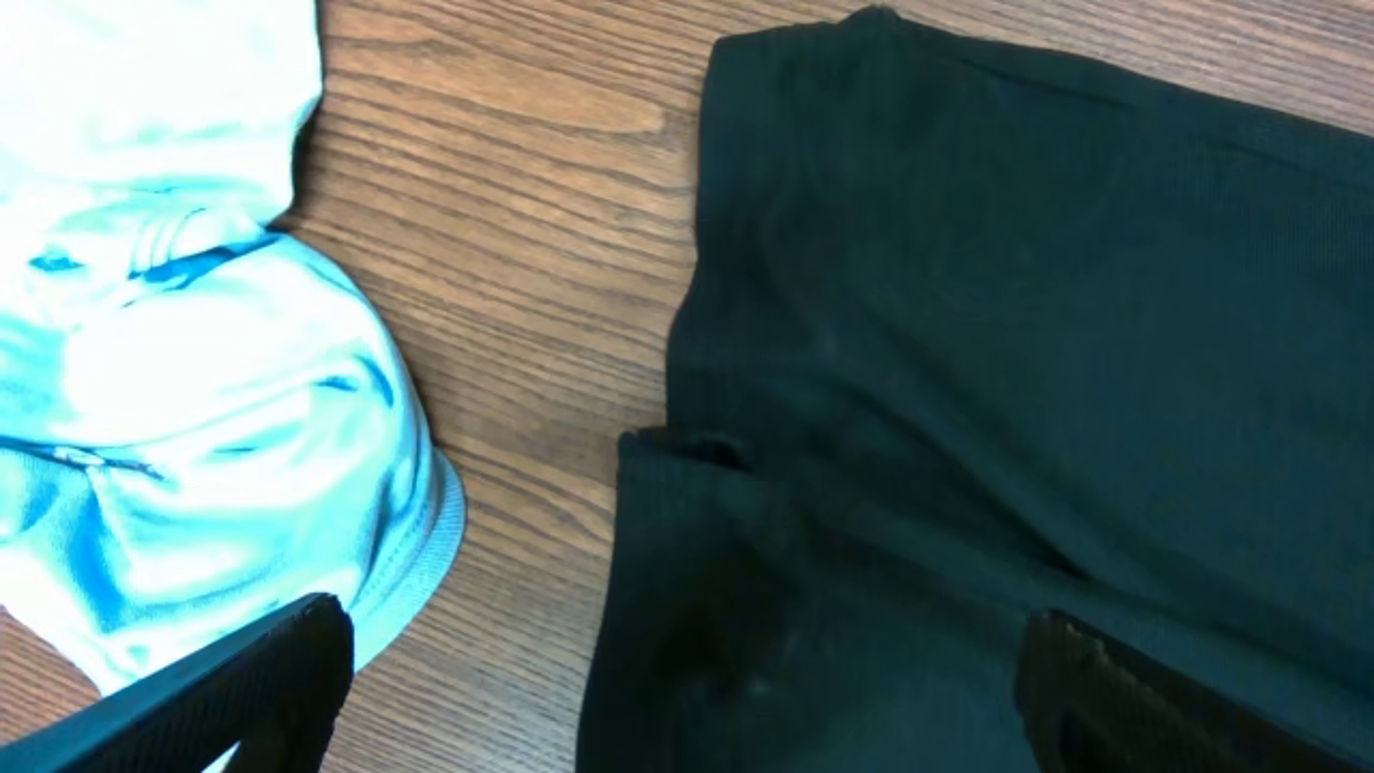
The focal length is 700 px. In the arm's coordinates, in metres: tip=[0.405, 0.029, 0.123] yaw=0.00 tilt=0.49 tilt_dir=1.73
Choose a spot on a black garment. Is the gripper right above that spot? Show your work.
Black garment: at (1022, 340)
Where the gripper would land: (718, 508)
Error right in the picture ≈ 0.093 m
Error up in the picture ≈ 0.053 m
Picture right, in the arm's axes = (cos(yaw), sin(yaw)) = (cos(0.00), sin(0.00)) = (1.000, 0.000)
Picture up, in the arm's axes = (-sin(yaw), cos(yaw)) = (0.000, 1.000)
Move = error right * picture right + error up * picture up = 0.093 * (1.000, 0.000) + 0.053 * (0.000, 1.000) = (0.093, 0.053) m
New position = tip + move = (0.405, 0.029) + (0.093, 0.053) = (0.498, 0.082) m
Distance to move = sqrt(0.093^2 + 0.053^2) = 0.107 m
Lined up (within 0.02 m)? 0.107 >= 0.02, so no
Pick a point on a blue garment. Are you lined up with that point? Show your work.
Blue garment: at (230, 482)
Where the gripper would land: (718, 508)
Error right in the picture ≈ -0.151 m
Error up in the picture ≈ 0.006 m
Picture right, in the arm's axes = (cos(yaw), sin(yaw)) = (cos(0.00), sin(0.00)) = (1.000, 0.000)
Picture up, in the arm's axes = (-sin(yaw), cos(yaw)) = (0.000, 1.000)
Move = error right * picture right + error up * picture up = -0.151 * (1.000, 0.000) + 0.006 * (0.000, 1.000) = (-0.151, 0.006) m
New position = tip + move = (0.405, 0.029) + (-0.151, 0.006) = (0.254, 0.035) m
Distance to move = sqrt((-0.151)^2 + 0.006^2) = 0.151 m
Lined up (within 0.02 m)? 0.151 >= 0.02, so no
